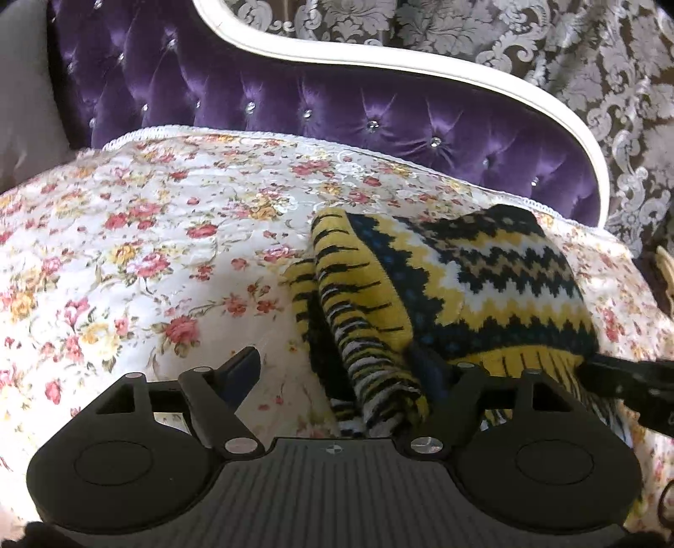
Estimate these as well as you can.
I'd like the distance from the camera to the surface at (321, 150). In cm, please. 38.8 cm
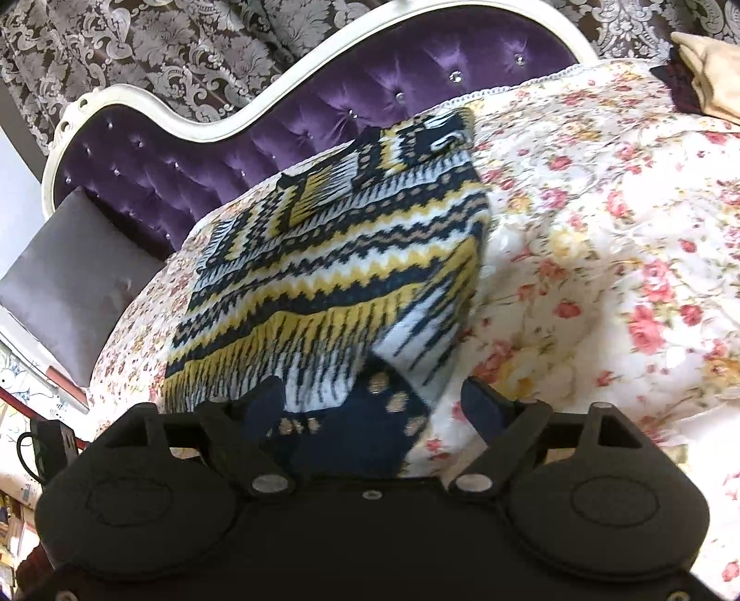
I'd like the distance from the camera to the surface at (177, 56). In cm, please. 47.9 cm
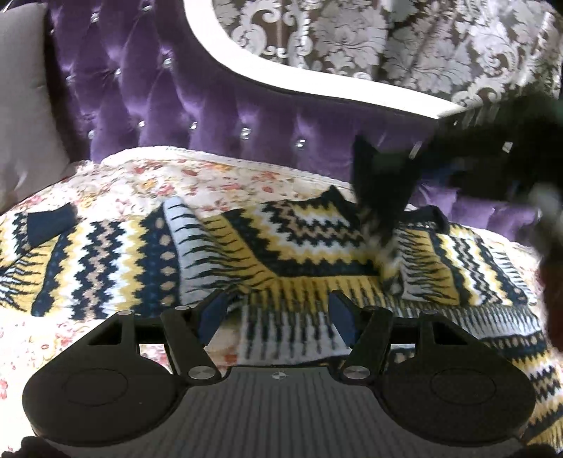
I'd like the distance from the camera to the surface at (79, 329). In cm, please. 14.0 cm
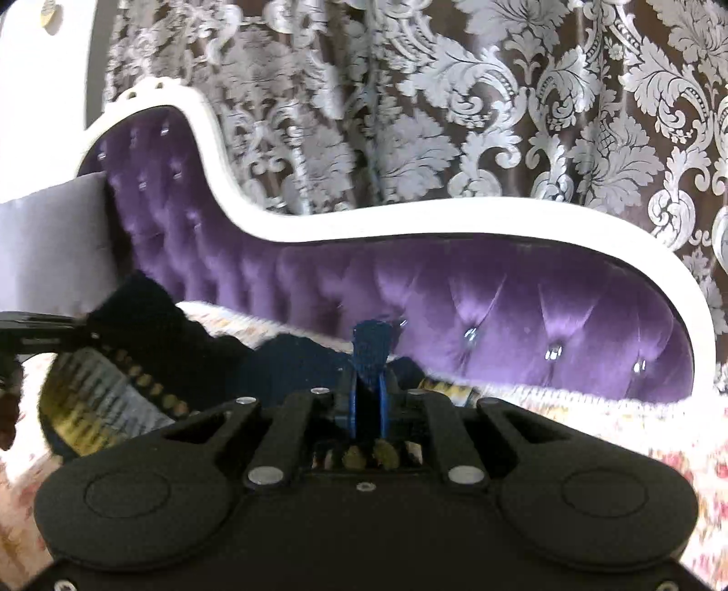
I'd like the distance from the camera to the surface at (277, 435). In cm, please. 7.1 cm
